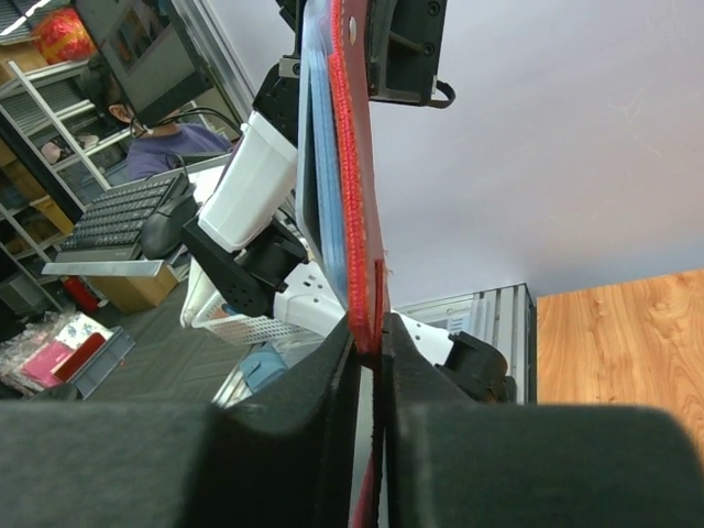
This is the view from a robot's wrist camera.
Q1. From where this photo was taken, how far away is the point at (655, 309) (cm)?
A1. 60.3

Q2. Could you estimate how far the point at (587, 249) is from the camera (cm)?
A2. 69.8

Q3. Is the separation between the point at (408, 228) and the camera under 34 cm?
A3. No.

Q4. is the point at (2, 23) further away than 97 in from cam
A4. Yes.

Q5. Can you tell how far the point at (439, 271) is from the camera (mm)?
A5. 810

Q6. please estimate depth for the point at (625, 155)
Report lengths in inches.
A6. 24.0

